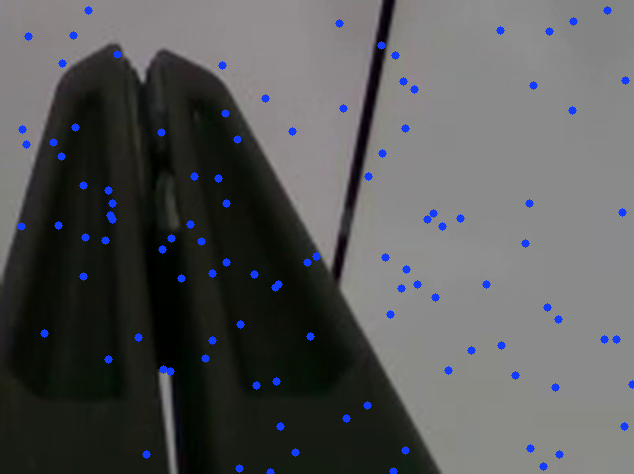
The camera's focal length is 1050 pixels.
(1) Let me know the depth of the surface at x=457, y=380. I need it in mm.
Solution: about 501 millimetres
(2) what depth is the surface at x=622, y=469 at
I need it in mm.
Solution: about 529 millimetres
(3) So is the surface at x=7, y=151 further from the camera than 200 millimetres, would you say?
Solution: yes
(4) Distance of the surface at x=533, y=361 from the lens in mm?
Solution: about 487 millimetres
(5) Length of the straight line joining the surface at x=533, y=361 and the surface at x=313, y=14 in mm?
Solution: about 194 millimetres
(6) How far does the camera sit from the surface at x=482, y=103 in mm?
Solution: about 396 millimetres
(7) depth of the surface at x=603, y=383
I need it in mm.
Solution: about 490 millimetres
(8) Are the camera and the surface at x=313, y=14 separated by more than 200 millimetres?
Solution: yes
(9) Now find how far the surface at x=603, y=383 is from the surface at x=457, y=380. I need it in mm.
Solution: about 59 millimetres
